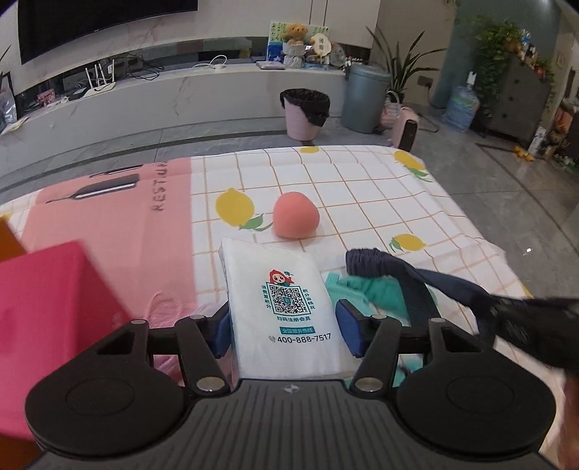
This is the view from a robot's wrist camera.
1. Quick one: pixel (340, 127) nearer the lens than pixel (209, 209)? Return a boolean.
false
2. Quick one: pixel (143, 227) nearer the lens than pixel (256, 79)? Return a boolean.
true
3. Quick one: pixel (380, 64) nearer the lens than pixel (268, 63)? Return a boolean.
false
